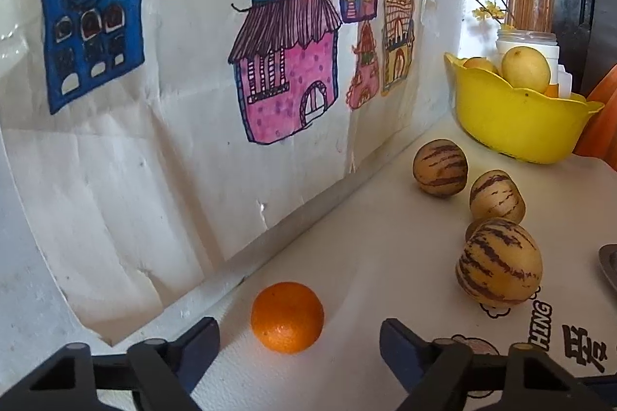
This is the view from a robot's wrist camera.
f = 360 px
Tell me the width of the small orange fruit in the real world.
That'd be about 3.2 centimeters.
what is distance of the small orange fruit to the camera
Its depth is about 15.1 centimeters.
